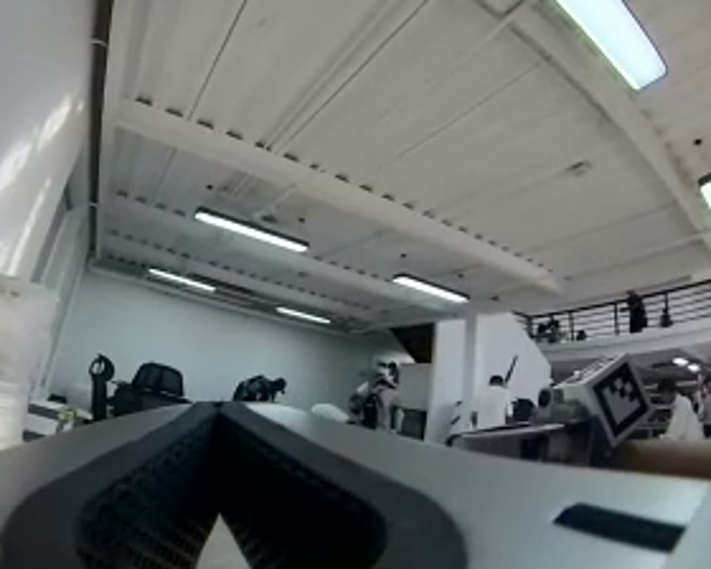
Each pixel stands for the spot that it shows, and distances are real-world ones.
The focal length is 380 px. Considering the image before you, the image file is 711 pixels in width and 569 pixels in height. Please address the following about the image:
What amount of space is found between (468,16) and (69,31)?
1.862m

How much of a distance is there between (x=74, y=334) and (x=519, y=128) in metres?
5.558

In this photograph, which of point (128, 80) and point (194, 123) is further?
point (194, 123)

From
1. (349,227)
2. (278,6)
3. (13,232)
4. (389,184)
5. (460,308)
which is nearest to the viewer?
(13,232)

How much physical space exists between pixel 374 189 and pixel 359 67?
140.1cm

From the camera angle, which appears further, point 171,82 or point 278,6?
point 171,82

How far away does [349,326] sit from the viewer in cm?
642.4

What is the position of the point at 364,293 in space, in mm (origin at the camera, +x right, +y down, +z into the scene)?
(143, 140, 6244)

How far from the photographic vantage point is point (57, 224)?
3.088m

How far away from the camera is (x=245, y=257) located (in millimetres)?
5299

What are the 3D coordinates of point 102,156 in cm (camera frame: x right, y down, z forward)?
(-196.5, -101.3, 246.4)

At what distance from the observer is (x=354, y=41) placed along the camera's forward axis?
1820mm

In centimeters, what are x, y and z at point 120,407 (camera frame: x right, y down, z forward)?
(-140.7, 84.3, 208.8)

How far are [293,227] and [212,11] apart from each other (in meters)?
2.800

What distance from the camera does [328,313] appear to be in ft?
20.275

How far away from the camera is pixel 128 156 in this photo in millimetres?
2891

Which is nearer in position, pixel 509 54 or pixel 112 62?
pixel 112 62

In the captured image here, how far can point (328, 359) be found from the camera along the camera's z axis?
6.334m

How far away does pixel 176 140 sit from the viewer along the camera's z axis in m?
2.385

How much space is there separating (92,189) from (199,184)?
4.032ft

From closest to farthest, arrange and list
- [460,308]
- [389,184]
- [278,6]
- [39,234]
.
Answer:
[278,6]
[39,234]
[389,184]
[460,308]

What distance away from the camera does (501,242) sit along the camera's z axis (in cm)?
429.0

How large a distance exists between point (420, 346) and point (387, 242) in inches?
106.03
